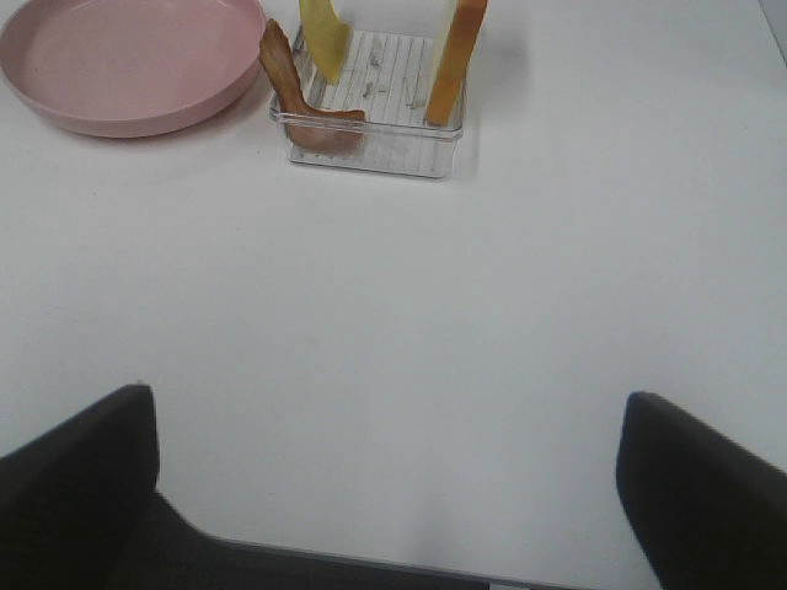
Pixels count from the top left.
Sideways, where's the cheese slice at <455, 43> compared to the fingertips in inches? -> right by 1.9 inches
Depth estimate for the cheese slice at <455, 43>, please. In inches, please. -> 16.4 inches
